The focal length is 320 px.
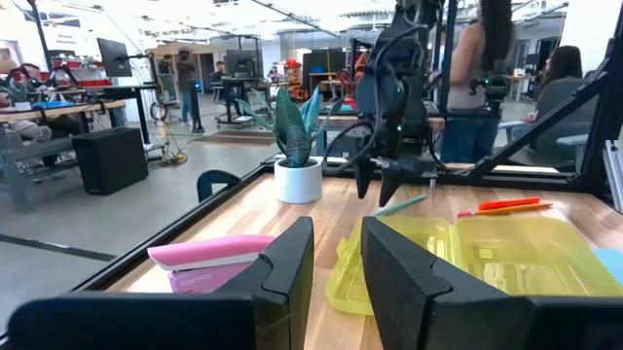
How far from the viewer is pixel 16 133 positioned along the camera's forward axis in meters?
2.749

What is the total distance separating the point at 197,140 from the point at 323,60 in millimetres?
2570

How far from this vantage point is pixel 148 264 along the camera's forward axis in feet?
1.427

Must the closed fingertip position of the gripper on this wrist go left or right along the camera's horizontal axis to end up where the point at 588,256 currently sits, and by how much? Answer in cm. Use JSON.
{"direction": "right", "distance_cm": 31.3}

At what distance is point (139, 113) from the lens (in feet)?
12.177

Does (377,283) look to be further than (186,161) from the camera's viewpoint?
No

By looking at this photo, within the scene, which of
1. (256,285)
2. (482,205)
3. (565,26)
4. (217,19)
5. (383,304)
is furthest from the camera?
(217,19)

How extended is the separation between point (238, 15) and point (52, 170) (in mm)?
3107

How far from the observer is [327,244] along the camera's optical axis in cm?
48.0

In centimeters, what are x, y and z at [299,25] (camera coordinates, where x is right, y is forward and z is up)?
(-20.9, 456.0, 221.2)

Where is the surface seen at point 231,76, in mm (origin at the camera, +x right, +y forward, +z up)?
(-1197, 4563, 1475)

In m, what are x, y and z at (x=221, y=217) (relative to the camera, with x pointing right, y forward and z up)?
(-0.170, 0.581, -0.073)

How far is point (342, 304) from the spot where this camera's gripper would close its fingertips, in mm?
270

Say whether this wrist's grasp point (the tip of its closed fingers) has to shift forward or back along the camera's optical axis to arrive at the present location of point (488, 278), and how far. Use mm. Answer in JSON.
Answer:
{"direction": "forward", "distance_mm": 278}

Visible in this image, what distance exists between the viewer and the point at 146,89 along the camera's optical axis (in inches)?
147.55

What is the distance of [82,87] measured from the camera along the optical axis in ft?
10.264

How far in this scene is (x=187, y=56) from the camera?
4.334m

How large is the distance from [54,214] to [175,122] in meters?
2.444

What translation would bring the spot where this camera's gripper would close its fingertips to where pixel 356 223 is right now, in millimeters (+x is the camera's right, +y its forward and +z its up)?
(64, 436, -59)

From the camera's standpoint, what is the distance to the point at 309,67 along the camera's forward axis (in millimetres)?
3632

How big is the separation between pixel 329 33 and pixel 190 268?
4786 millimetres

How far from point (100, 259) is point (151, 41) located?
3736mm

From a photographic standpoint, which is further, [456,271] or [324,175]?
[324,175]

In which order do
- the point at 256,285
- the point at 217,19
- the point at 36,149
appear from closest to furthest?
the point at 256,285 < the point at 36,149 < the point at 217,19

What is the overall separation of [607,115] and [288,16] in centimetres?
460.5

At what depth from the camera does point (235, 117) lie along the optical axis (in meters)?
5.213

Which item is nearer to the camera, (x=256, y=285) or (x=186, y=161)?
(x=256, y=285)
